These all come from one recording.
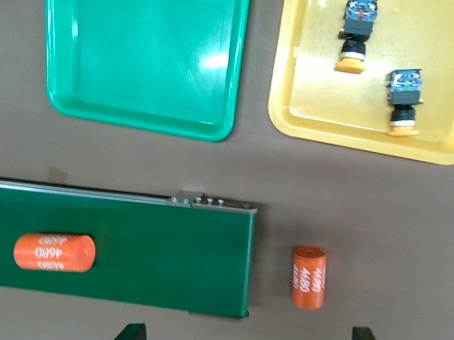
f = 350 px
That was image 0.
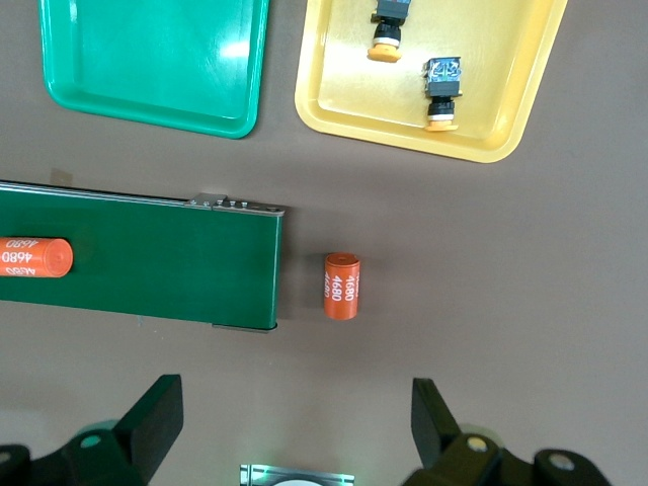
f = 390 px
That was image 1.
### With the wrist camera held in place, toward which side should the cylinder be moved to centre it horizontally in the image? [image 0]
right

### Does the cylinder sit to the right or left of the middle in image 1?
left

